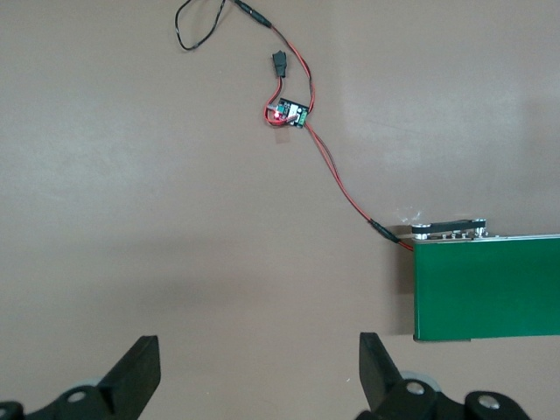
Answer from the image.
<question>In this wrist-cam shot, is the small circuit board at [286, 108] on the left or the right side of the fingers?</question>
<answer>right</answer>
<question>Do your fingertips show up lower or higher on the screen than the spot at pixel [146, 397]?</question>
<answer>higher</answer>
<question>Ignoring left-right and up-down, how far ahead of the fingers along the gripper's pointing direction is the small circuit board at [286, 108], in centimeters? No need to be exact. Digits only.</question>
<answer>39</answer>
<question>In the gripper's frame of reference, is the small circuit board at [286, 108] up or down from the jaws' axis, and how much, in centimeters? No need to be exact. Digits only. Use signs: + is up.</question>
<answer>20</answer>
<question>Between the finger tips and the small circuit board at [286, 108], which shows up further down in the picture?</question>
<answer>the finger tips</answer>
